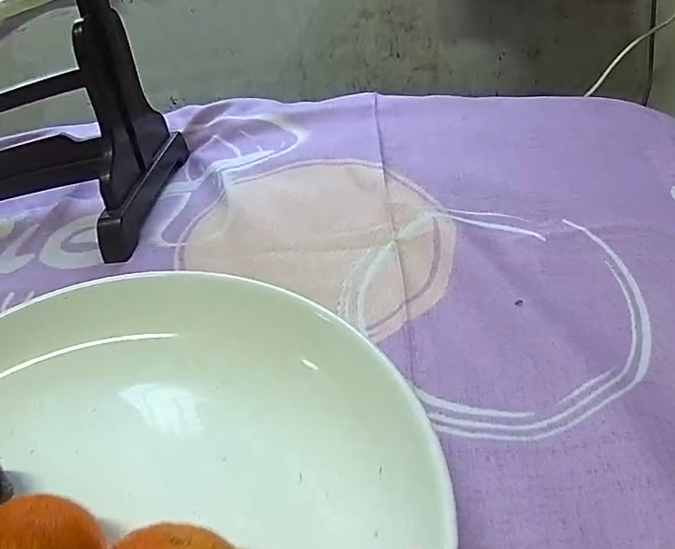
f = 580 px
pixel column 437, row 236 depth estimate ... 29.6 cm
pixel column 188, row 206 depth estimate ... 37.5 cm
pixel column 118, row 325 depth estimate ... 24.7 cm
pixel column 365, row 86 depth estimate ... 98.5 cm
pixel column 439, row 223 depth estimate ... 30.5 cm
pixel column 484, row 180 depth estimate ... 34.2 cm
